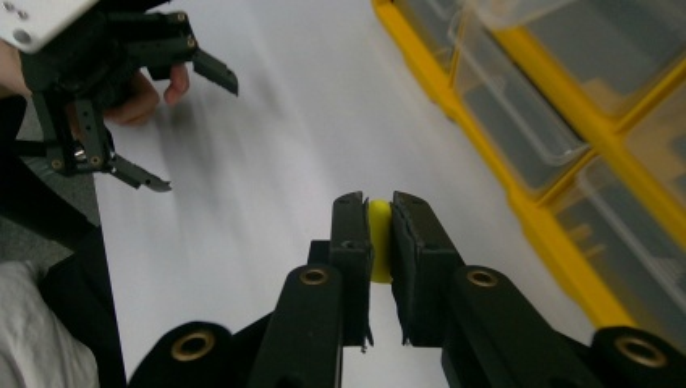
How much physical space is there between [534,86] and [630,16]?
5.9 centimetres

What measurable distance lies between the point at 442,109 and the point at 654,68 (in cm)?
17.4

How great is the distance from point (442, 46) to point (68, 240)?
0.573 metres

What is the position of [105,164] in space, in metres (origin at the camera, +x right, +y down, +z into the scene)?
(-0.161, -0.020, 0.238)

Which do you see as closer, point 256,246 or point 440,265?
point 440,265

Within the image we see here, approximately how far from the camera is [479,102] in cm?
25.9

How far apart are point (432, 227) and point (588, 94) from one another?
0.140m

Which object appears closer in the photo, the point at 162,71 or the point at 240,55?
the point at 162,71

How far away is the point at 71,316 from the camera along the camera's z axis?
36.9cm

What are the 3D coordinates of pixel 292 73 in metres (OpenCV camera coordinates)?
(-0.052, -0.124, 0.361)

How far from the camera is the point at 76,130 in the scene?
0.786 ft

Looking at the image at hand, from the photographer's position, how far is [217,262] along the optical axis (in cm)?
29.5

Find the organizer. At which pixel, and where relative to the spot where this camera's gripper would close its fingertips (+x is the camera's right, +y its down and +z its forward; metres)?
[518, 201], offset (0.118, -0.001, 0.141)

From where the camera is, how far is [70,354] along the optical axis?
0.327 m

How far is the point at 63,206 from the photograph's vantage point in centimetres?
48.6

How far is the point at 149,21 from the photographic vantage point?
0.836 ft

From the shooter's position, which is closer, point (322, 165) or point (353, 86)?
point (322, 165)

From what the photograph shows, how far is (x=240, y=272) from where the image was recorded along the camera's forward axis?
0.948 feet
